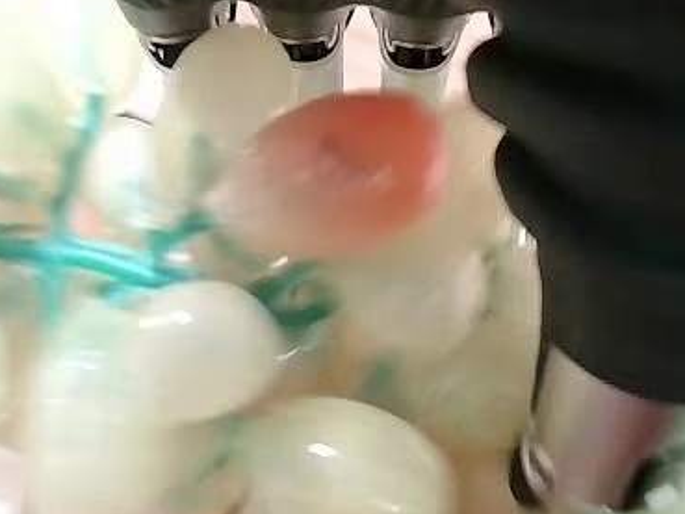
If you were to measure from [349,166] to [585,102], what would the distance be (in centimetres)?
4.8

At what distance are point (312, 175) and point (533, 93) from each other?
46 mm

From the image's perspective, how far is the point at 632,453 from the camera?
8.0 cm

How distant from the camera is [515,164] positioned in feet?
0.22

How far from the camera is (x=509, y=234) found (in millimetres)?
114

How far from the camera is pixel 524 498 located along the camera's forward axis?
0.10m

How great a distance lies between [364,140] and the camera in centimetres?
9.9

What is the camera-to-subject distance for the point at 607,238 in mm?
59

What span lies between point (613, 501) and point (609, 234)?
53mm

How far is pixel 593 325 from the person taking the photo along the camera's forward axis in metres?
0.07

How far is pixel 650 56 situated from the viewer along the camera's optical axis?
48 millimetres

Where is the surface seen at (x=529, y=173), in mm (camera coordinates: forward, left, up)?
(65, -21, 9)

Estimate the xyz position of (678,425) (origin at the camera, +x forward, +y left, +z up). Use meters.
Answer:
(0.074, -0.045, -0.022)

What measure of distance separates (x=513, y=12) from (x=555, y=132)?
0.01 m
